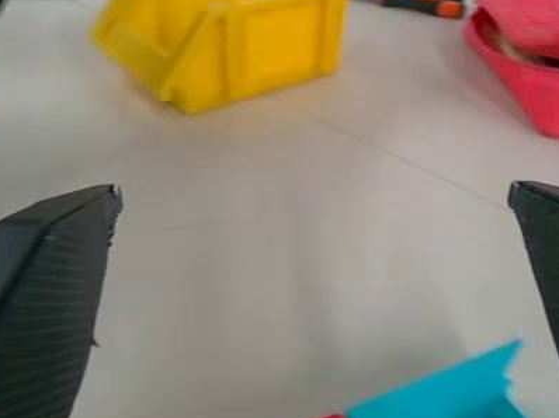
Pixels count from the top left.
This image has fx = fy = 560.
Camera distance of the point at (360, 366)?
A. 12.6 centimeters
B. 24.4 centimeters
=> B
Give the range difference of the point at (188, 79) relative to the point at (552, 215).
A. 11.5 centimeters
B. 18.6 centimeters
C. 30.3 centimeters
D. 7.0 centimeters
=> C
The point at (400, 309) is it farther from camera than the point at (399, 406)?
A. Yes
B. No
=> A
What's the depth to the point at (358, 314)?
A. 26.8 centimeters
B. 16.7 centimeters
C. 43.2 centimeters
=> A
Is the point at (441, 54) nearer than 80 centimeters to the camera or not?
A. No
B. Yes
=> B
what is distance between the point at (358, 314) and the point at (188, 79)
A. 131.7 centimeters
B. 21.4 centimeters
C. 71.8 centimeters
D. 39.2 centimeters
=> B
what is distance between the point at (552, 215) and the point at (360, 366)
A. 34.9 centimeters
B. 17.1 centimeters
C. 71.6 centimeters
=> B
